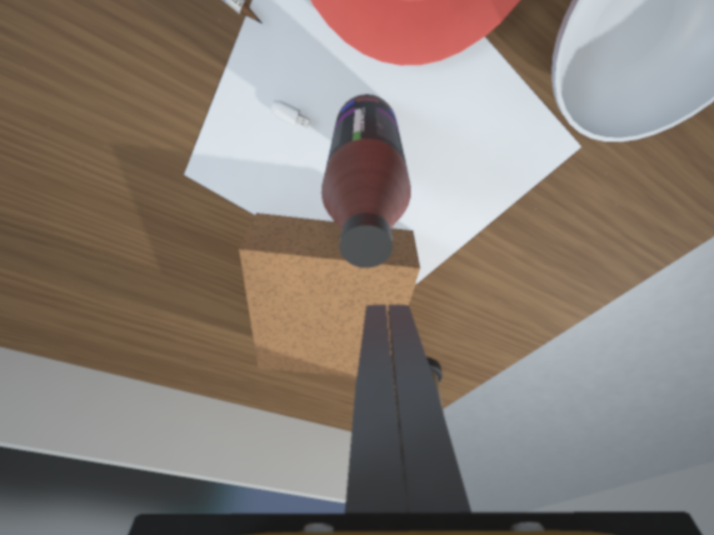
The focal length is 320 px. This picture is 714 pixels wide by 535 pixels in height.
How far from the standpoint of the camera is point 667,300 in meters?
1.631

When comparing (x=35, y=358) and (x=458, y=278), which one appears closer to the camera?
(x=458, y=278)

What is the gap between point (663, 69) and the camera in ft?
0.951

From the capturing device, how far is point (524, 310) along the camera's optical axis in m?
0.509

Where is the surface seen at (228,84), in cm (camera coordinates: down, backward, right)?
(-17.3, -31.4, -12.2)

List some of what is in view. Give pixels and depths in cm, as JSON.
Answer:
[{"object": "bowl", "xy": [650, 53], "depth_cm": 28.8}, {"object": "plug", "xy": [289, 114], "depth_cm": 31.8}, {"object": "bottle", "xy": [365, 179], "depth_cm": 20.0}, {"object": "box", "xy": [316, 293], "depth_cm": 38.6}]

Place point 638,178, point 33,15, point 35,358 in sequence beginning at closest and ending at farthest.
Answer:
point 33,15 < point 638,178 < point 35,358

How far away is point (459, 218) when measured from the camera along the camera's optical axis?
402 mm

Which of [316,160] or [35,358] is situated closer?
[316,160]

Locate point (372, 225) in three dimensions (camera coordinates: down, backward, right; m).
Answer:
(-0.022, -0.174, 0.008)

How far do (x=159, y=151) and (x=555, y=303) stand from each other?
0.569 m

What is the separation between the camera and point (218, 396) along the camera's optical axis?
2.337ft

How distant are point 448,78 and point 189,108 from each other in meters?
0.252

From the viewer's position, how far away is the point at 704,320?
1.723m

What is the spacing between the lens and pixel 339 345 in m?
0.453

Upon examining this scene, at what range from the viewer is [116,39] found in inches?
11.56

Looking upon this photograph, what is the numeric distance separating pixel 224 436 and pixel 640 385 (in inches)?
105.93

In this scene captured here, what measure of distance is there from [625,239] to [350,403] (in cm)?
58.1
